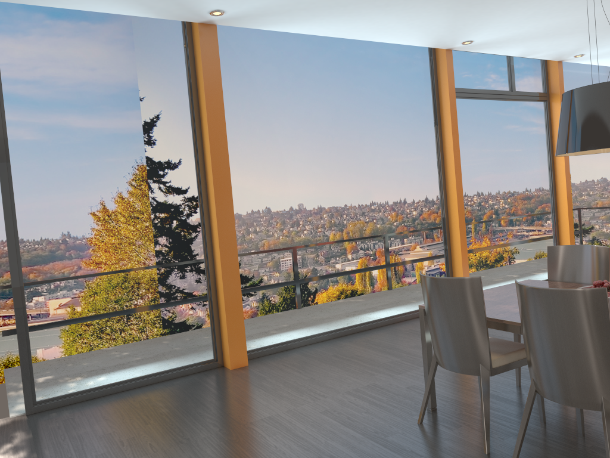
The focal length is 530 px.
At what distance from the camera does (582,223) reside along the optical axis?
317 inches

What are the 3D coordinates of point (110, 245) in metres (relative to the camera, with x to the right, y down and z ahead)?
(-1.65, 0.18, 4.49)

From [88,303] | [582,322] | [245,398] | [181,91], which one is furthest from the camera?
[181,91]

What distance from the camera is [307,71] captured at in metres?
5.53

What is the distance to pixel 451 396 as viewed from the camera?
376 cm

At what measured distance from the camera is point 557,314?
96.0 inches

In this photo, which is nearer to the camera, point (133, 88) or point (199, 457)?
point (199, 457)

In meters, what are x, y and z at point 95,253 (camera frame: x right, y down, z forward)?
(-1.76, 0.25, 4.43)

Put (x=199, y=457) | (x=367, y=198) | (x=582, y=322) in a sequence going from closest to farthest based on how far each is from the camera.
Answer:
(x=582, y=322)
(x=199, y=457)
(x=367, y=198)

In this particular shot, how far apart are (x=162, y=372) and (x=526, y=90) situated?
6.04 m

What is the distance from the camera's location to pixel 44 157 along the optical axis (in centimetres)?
424

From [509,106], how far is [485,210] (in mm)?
1515

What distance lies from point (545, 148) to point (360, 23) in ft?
12.9

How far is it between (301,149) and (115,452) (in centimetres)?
330

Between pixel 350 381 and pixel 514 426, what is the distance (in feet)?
4.56

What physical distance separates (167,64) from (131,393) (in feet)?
9.48

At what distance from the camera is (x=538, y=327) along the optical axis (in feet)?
8.34

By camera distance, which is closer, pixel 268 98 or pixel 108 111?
pixel 108 111

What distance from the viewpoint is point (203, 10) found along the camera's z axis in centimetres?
444

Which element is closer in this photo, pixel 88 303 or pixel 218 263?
pixel 88 303

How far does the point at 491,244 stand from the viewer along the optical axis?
699cm

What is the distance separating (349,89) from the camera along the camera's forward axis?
19.1 feet

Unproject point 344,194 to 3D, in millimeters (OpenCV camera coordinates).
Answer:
(425, -323, 5756)
